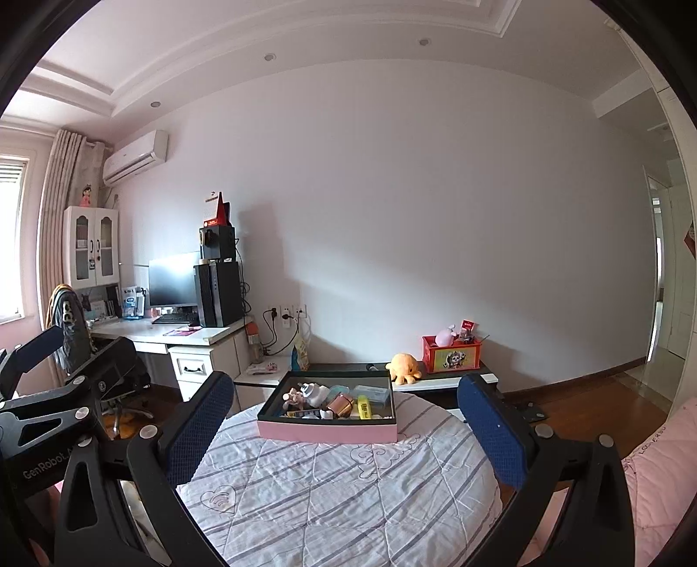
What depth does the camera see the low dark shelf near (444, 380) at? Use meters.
1.33

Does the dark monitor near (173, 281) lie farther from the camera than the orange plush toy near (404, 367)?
yes

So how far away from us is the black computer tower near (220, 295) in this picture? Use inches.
55

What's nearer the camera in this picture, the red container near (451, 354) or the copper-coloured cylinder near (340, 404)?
copper-coloured cylinder

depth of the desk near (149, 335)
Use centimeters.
128

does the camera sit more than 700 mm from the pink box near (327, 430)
no

